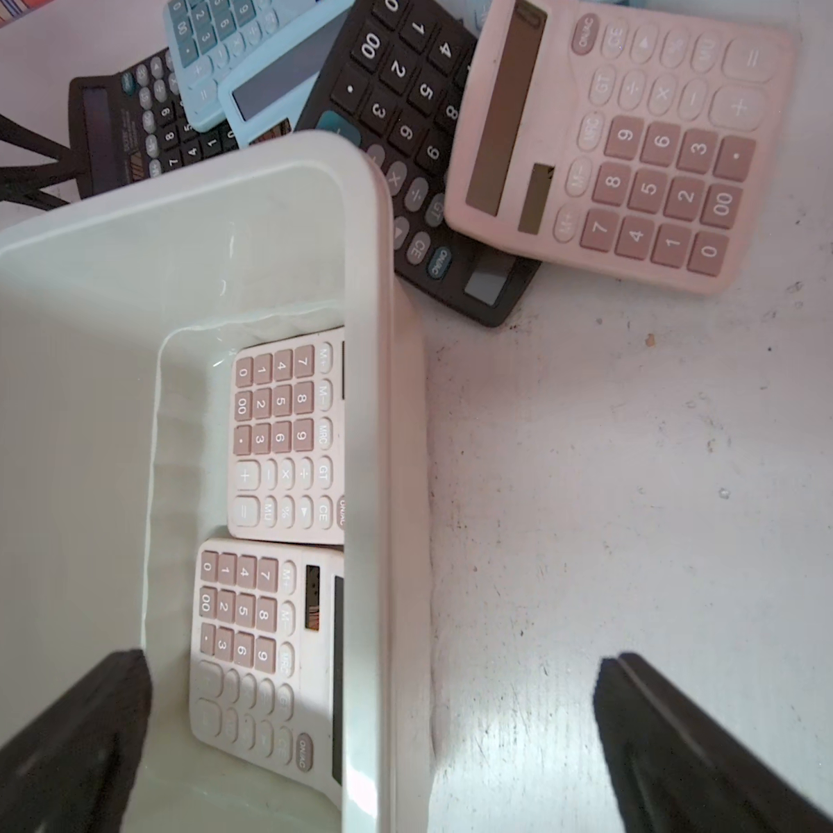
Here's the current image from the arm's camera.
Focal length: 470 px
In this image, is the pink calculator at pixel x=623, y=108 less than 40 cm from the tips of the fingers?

yep

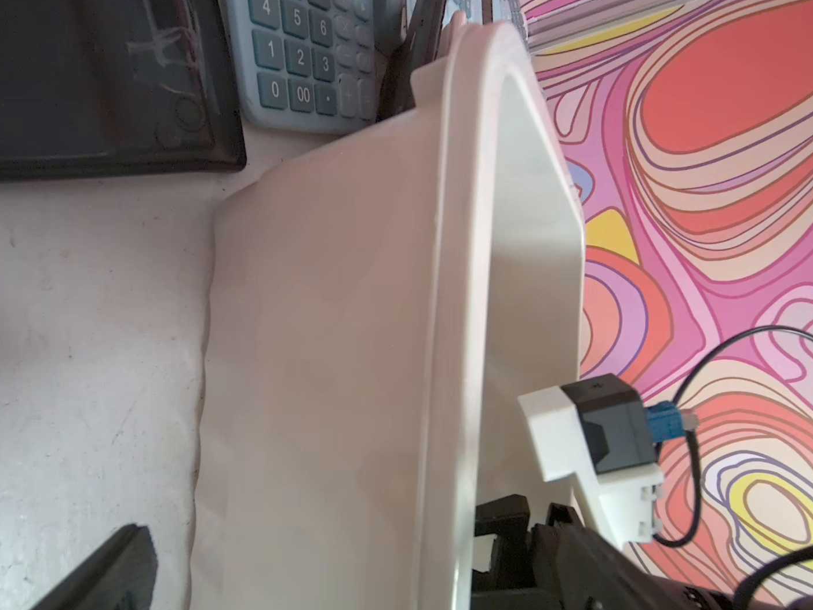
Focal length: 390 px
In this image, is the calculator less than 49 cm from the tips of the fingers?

yep

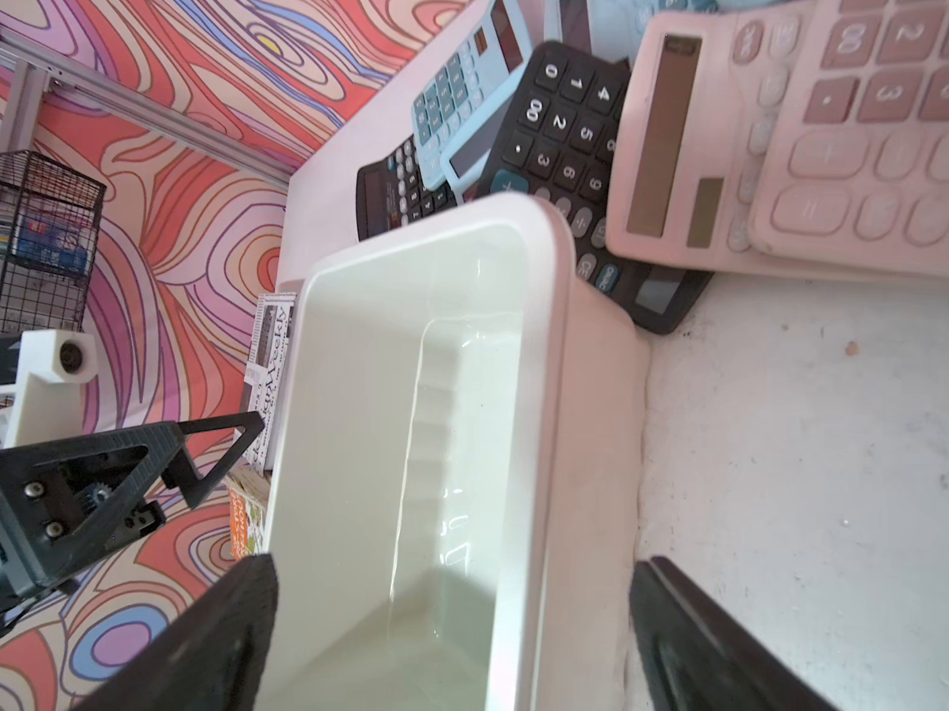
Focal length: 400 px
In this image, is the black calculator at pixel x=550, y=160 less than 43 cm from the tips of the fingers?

yep

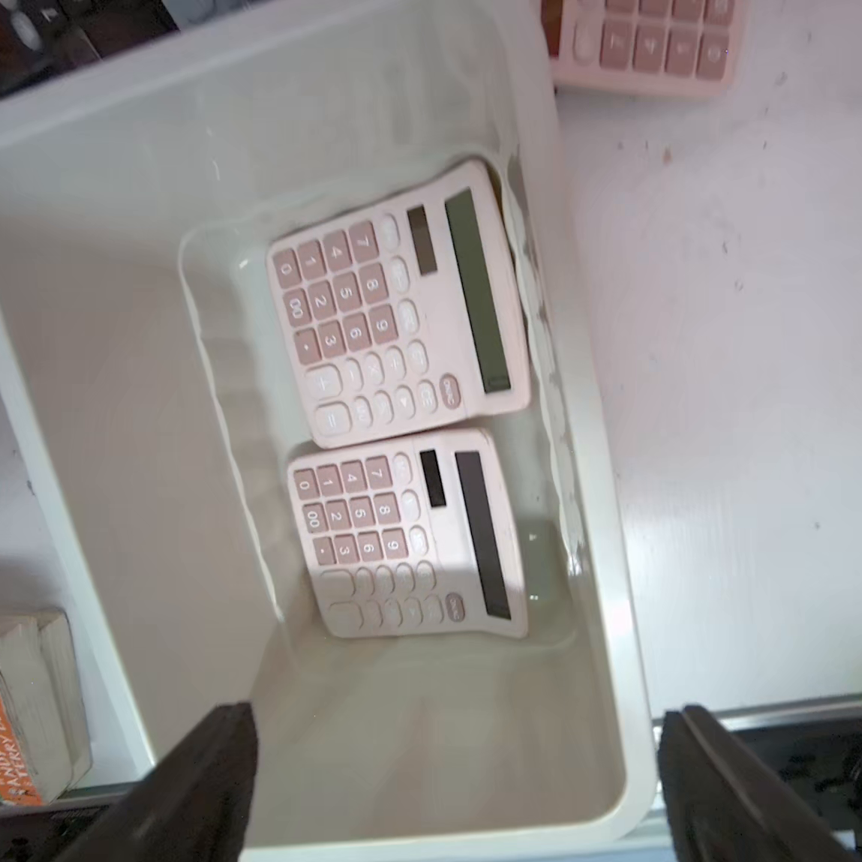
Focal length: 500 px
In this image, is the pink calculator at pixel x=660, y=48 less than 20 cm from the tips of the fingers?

nope

